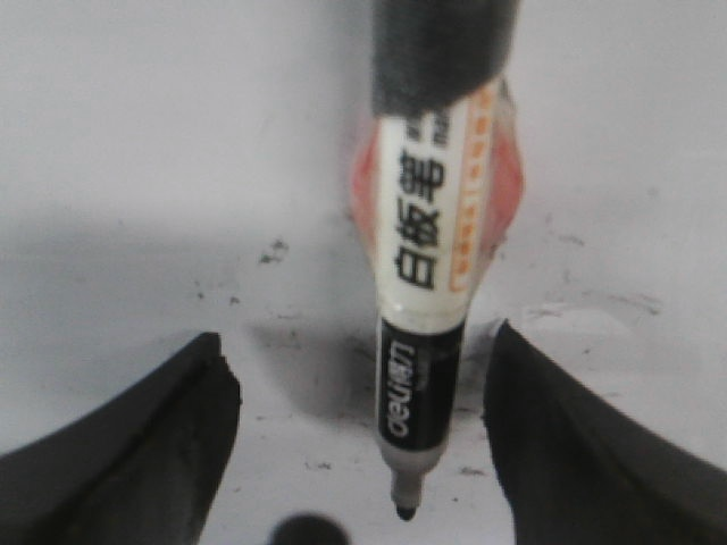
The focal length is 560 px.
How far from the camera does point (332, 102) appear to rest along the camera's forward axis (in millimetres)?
95

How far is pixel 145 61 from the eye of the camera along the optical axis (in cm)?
9.3

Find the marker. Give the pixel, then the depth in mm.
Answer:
(426,295), 84 mm

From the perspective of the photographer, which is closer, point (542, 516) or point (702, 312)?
point (542, 516)

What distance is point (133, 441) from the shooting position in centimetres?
7.8

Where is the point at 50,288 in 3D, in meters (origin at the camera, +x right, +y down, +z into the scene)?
(-0.067, 0.009, 0.121)

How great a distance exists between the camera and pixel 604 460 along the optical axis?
0.073m

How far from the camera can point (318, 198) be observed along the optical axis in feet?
0.346

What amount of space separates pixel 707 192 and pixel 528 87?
3.9cm

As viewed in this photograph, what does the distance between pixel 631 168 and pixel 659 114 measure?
1.0 centimetres

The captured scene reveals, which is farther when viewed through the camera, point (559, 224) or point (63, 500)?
point (559, 224)

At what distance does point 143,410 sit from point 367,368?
56 millimetres

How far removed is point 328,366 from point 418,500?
0.034 meters

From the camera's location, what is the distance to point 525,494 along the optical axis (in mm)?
100

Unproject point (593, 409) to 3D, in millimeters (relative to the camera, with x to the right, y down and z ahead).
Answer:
(35, 25, 86)

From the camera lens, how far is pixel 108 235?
0.112m

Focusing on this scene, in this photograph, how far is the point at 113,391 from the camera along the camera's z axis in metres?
0.137

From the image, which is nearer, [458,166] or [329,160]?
[458,166]
